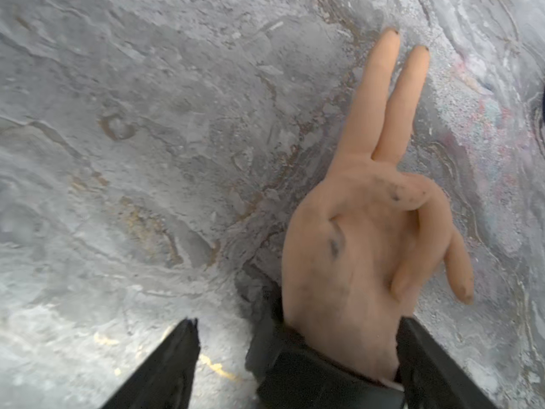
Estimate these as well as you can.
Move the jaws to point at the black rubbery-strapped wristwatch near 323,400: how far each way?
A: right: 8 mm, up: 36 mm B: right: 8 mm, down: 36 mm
B
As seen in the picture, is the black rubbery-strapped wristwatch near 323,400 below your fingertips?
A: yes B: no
A
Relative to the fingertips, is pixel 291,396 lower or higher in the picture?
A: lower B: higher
A
